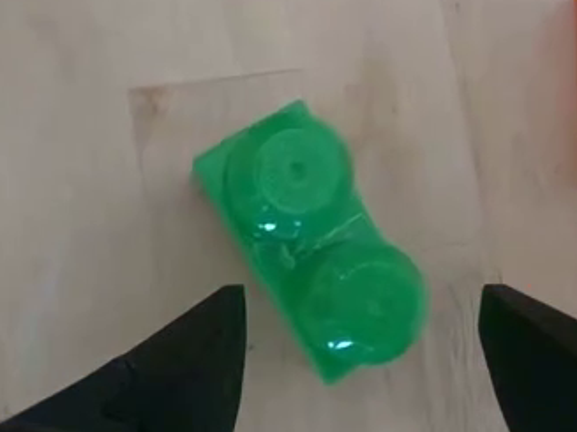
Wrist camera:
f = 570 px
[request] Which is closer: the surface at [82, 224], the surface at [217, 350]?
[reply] surface at [217, 350]
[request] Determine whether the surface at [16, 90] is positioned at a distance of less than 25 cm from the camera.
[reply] yes
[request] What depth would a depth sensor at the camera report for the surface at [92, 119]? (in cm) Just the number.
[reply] 14.5
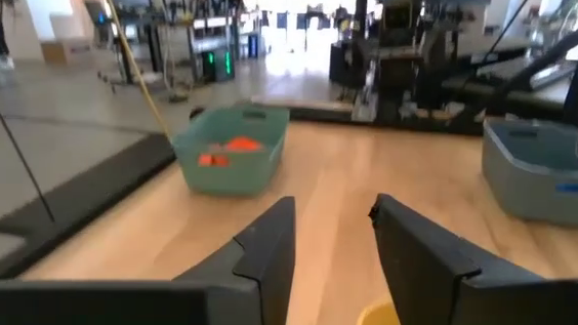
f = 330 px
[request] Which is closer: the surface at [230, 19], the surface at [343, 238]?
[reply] surface at [343, 238]
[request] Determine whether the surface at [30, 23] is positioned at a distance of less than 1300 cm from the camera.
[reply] yes
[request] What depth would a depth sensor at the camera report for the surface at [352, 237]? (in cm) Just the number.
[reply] 39.7
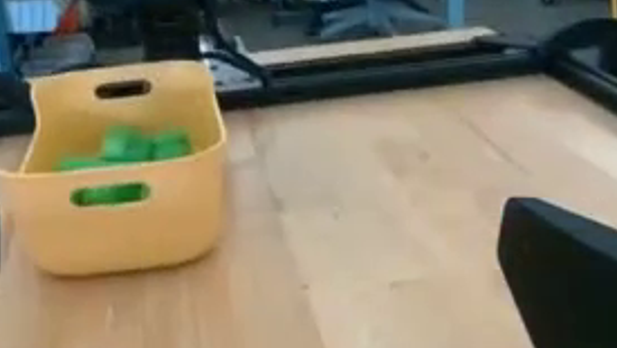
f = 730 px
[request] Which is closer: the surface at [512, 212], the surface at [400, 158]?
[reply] surface at [512, 212]
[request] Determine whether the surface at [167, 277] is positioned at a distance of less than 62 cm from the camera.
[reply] yes
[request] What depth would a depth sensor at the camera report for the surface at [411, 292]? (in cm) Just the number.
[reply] 42.8
